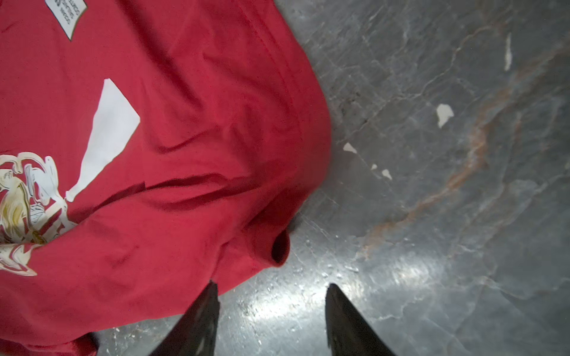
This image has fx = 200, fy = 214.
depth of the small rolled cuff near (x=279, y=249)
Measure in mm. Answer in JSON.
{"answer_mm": 129}
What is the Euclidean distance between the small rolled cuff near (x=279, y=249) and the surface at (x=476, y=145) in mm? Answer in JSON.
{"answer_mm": 117}
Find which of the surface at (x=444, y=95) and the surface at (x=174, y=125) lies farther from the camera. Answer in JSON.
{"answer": "surface at (x=174, y=125)"}
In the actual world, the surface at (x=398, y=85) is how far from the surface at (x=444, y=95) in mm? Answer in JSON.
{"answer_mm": 22}
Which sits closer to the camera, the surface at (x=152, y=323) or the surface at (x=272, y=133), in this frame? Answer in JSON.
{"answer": "surface at (x=272, y=133)"}
